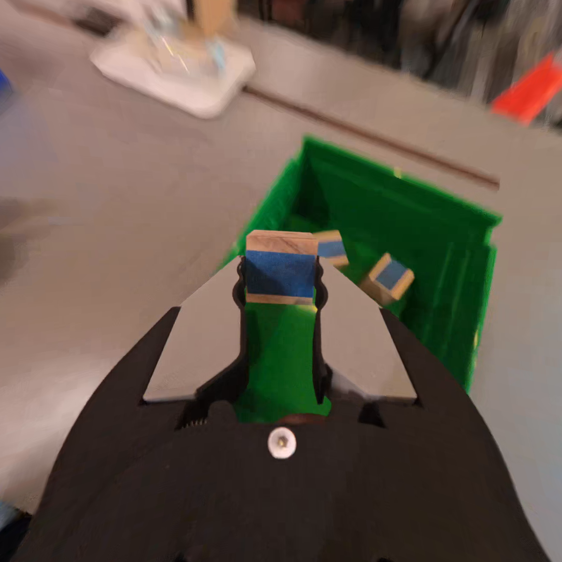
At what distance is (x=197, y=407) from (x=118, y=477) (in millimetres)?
20

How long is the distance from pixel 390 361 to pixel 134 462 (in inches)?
2.69

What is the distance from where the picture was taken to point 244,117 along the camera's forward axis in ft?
1.239

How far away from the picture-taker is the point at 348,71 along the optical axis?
1.401 feet

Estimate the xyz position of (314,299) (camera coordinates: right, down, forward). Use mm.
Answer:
(41, 22, 283)

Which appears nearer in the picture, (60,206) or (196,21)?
(196,21)

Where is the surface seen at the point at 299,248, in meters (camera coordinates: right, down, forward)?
(0.010, -0.018, 0.128)

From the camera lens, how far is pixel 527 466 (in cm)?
25.7

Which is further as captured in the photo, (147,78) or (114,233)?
(147,78)

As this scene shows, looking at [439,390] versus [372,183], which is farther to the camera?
[372,183]

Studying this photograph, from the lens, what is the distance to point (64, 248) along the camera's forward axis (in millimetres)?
292

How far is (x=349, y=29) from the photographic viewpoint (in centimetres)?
169.2

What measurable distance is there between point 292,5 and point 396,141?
2168 millimetres

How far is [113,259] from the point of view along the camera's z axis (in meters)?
0.293

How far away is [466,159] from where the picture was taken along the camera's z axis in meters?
0.382

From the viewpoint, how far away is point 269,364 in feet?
0.880

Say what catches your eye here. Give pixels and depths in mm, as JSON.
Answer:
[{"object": "striped cube", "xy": [279, 269], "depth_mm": 133}, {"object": "green bin", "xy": [395, 212], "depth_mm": 272}]

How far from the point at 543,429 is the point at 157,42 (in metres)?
0.782
